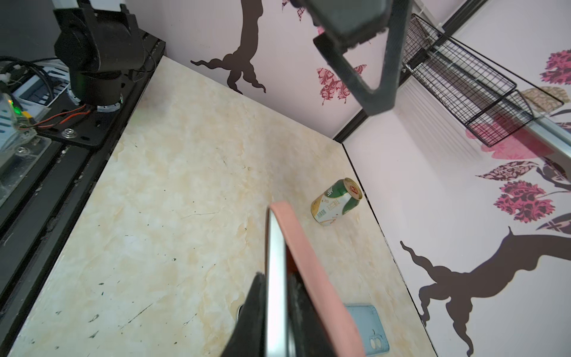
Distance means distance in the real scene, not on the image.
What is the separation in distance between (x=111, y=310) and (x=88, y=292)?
0.103 feet

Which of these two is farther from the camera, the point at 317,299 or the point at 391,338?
the point at 391,338

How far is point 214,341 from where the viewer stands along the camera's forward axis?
25.4cm

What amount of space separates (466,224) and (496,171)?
13.9 centimetres

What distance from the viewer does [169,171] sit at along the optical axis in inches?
13.98

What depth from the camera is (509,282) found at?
433mm

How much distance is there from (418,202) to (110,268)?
28.80 inches

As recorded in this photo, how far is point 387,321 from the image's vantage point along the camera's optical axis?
1.425ft

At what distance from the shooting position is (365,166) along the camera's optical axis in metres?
0.788

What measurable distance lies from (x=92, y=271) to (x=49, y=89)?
0.286 metres

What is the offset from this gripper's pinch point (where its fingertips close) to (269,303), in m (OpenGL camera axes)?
(-0.004, 0.007, 0.024)

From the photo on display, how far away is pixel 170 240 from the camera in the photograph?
29.2cm

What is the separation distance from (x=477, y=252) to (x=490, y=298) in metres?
0.091

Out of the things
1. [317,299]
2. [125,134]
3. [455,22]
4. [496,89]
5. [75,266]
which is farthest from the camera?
[455,22]

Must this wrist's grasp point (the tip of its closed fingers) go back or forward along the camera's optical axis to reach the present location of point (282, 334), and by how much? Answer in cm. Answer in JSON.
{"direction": "back", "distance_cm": 3.1}

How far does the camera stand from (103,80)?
0.302 metres

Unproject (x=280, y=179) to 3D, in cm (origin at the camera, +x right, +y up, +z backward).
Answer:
(0.5, -1.8, -51.0)

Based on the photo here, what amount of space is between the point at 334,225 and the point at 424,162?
36.5 centimetres

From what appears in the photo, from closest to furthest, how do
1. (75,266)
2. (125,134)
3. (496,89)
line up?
(75,266)
(125,134)
(496,89)

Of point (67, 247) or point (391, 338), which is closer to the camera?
point (67, 247)

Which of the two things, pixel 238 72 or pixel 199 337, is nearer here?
pixel 199 337

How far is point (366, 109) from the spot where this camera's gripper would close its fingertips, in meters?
0.113

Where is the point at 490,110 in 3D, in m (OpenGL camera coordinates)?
(0.536, 0.145, -0.504)

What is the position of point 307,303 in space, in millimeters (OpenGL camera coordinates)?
(11, -45, -73)

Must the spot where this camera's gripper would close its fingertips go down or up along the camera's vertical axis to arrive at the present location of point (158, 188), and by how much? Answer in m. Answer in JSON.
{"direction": "up", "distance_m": 0.025}

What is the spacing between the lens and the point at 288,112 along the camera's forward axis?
2.630 ft

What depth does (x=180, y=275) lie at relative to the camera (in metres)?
0.275
